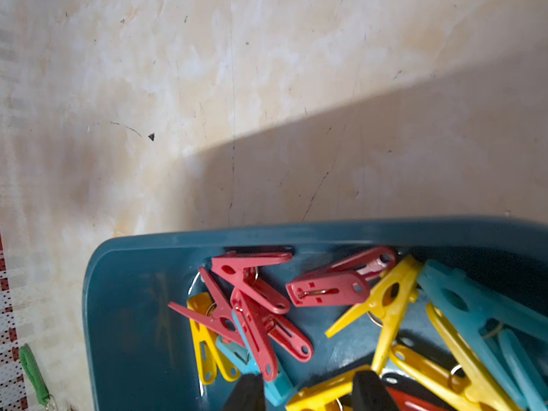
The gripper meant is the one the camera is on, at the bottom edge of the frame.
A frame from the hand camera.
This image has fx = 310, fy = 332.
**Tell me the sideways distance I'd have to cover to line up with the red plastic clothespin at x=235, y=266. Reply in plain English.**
The off-center distance of the red plastic clothespin at x=235, y=266 from the gripper centerline is 4.0 centimeters to the left.

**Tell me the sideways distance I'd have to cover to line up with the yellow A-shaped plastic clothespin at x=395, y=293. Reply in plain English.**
The off-center distance of the yellow A-shaped plastic clothespin at x=395, y=293 from the gripper centerline is 4.0 centimeters to the right.

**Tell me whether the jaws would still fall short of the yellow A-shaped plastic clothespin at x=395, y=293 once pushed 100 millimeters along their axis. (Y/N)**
N

